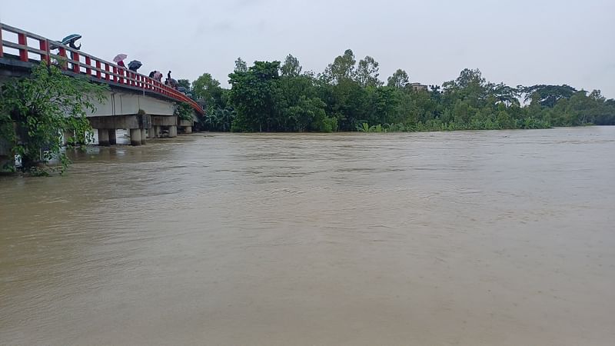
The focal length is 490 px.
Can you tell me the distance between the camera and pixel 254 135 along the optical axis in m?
36.2

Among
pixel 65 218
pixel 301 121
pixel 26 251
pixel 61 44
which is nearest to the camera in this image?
pixel 26 251

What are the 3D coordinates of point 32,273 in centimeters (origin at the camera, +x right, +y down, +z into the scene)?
(-246, 90, 434)

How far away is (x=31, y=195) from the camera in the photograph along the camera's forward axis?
27.2ft

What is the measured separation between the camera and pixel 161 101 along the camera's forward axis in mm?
28953

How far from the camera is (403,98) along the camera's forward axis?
189 feet

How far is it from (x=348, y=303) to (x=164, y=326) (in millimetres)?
1327

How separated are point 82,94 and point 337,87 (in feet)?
128

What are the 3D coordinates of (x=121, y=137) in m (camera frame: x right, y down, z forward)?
(-13.29, -2.55, 34.59)

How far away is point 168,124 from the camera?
33.6 m

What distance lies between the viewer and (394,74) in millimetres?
69812

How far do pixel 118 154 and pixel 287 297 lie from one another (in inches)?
602

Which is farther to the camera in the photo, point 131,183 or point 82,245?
point 131,183

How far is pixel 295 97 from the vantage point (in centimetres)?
4466

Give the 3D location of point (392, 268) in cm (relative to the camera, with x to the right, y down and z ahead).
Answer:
(78, 88, 445)

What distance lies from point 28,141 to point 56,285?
8.08 m

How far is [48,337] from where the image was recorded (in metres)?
3.12

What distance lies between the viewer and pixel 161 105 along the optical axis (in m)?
29.3

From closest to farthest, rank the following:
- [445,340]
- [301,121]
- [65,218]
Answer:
[445,340] < [65,218] < [301,121]

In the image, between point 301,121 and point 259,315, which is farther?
point 301,121

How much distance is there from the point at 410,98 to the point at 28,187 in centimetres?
5620

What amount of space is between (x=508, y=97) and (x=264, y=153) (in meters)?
71.2

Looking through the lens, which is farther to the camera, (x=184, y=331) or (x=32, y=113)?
(x=32, y=113)
